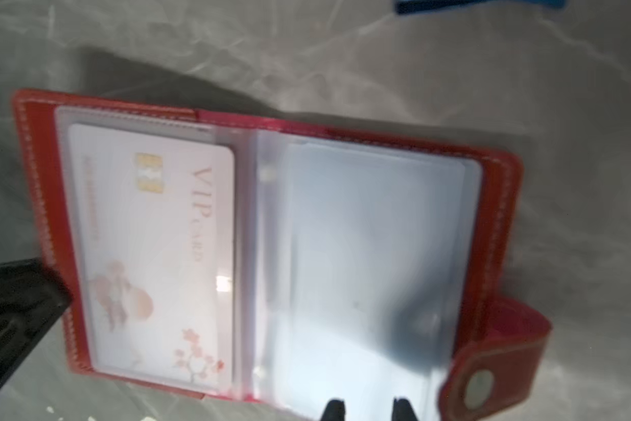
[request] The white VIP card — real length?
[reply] 87 mm
